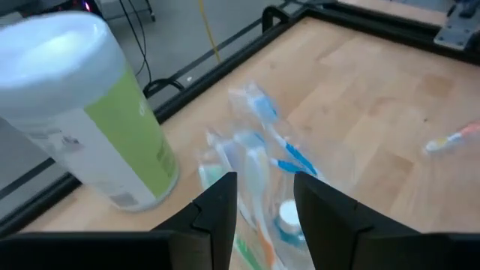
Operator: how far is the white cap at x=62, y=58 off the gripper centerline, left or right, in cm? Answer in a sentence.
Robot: The lateral shift required before the jaws line up with the white cap at x=62, y=58 is 13.5 centimeters left.
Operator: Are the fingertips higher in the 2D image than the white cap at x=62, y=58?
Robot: No.
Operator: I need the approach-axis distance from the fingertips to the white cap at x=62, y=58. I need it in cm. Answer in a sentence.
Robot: Looking down the gripper's axis, the fingertips are behind the white cap at x=62, y=58 by 7.9 centimeters.
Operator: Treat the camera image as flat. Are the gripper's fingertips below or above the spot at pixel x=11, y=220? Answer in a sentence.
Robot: In the camera image, the gripper's fingertips are above the spot at pixel x=11, y=220.
